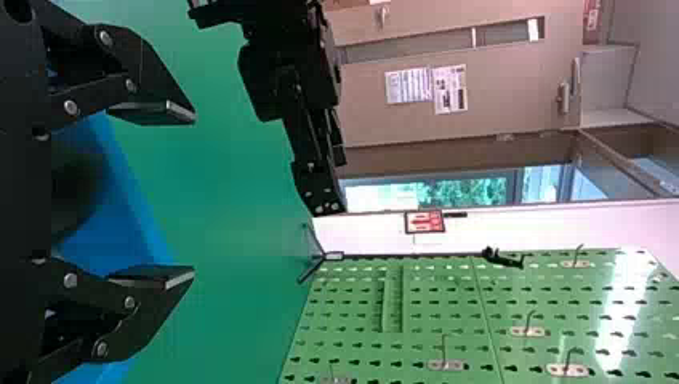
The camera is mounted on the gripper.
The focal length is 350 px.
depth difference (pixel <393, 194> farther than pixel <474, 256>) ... 217.8 cm
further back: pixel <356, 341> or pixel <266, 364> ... pixel <356, 341>
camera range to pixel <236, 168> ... 72.6 cm
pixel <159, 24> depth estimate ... 53.8 cm
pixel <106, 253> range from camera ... 32.4 cm
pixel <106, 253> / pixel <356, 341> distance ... 69.1 cm
